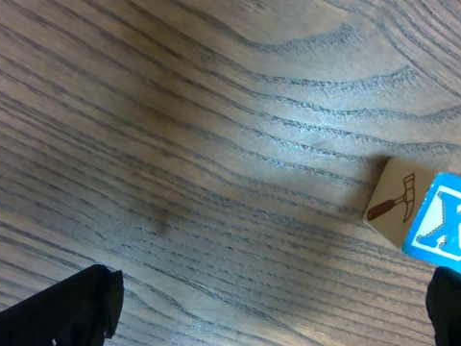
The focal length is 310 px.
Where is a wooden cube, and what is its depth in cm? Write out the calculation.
Pixel: (431, 210)
Opposite edges: (414, 255), (449, 173)
Size in pixels = √((449 − 414)² + (255 − 173)²) = 89 px
Physical size ≈ 3.0 cm
Distance = focal length × physical size / size in pixels = 310 × 3.0 / 89 = 10.4 cm
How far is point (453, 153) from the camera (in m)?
0.135
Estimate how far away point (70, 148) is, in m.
0.115
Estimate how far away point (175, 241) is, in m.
0.127
